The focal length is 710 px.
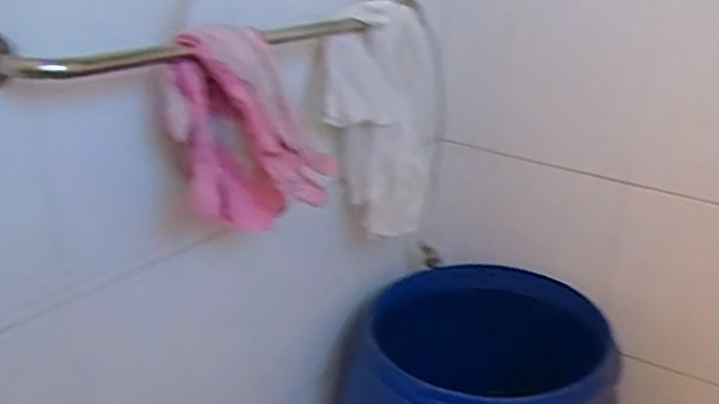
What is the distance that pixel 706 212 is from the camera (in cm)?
111.6

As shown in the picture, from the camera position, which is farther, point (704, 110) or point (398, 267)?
point (398, 267)

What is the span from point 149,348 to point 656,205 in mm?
826

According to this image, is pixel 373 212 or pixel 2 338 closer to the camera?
pixel 2 338

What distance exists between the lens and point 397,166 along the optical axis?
1.07 metres

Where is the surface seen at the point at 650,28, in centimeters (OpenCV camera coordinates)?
(47.0, -28.3, 111.3)

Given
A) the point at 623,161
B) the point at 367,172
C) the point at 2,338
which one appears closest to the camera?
the point at 2,338

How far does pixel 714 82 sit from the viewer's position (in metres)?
1.06

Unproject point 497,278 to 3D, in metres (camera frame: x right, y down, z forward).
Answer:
(0.247, 0.136, 1.250)

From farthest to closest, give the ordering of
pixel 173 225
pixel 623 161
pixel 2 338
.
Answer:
pixel 623 161 → pixel 173 225 → pixel 2 338

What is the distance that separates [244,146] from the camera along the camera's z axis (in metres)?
0.84

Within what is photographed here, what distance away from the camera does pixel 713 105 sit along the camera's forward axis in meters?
1.07

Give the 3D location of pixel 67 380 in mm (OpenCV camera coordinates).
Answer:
(-325, 205, 869)

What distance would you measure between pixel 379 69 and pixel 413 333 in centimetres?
45.5

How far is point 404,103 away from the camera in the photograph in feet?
3.40

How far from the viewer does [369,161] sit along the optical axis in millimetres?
1064

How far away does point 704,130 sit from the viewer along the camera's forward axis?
1093 mm

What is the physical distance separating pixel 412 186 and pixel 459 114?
235 mm

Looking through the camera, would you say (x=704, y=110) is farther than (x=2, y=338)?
Yes

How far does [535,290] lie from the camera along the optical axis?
1.23 metres

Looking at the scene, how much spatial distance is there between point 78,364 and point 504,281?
68.1cm

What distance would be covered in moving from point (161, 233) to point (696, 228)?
83.3cm

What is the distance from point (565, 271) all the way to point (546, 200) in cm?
14.2
